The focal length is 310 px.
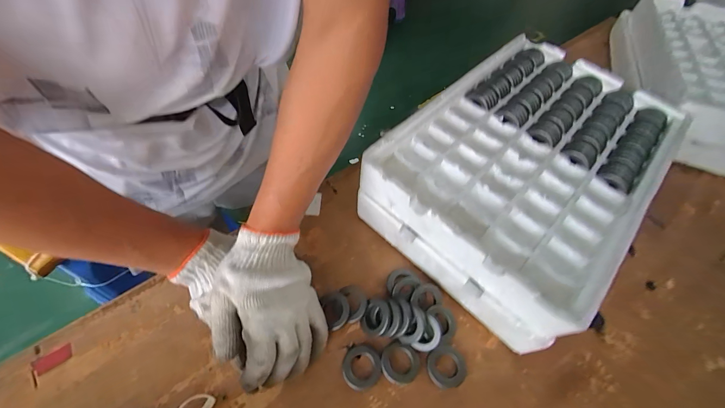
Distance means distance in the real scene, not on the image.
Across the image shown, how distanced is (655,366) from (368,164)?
42.9cm

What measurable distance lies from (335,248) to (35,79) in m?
0.337

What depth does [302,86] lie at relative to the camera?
26.9cm

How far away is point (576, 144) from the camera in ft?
1.471

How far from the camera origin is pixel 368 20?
241mm

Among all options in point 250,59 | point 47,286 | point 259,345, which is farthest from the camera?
point 47,286

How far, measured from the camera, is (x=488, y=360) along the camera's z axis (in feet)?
1.209

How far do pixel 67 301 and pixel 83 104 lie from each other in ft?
4.267

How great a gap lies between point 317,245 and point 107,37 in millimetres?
307

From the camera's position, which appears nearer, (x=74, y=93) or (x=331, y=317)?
(x=74, y=93)

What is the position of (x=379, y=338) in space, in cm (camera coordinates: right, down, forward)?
(2.1, 16.4, 37.2)

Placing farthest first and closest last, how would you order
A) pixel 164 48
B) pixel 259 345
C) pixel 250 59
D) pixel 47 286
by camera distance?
pixel 47 286, pixel 250 59, pixel 259 345, pixel 164 48

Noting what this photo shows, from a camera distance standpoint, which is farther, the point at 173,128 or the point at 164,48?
the point at 173,128

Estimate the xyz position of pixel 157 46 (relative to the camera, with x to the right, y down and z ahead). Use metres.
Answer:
(-0.162, -0.124, 0.241)

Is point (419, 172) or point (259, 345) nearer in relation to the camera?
point (259, 345)

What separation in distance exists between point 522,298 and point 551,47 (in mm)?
485

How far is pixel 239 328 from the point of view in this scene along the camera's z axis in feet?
0.994

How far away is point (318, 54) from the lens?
25.3cm

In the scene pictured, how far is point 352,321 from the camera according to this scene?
0.375 metres

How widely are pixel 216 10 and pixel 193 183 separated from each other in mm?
256

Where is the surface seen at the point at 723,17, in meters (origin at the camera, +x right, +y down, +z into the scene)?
(0.989, -0.511, 0.835)

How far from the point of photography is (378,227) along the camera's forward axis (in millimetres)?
437

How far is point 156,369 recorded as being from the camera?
1.129ft
